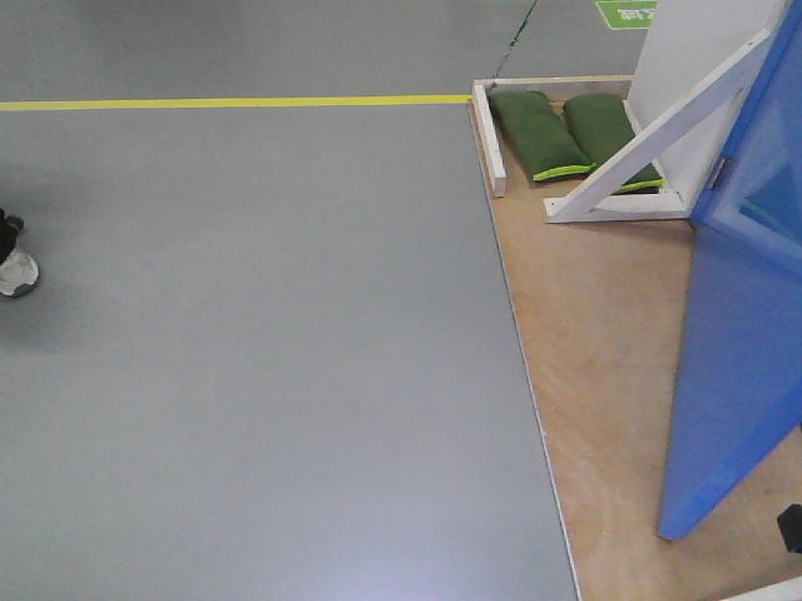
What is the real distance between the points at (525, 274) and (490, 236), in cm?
18.9
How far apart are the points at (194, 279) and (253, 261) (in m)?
0.171
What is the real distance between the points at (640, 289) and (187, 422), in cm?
122.7
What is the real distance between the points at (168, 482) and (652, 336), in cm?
121.3
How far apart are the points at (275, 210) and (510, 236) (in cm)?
72.9
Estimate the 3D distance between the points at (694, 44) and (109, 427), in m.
1.822
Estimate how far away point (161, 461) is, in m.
1.399
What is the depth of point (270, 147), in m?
2.078
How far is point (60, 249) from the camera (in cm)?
182.5
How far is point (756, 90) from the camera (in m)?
1.462
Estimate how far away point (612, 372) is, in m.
1.505
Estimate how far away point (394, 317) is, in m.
1.633
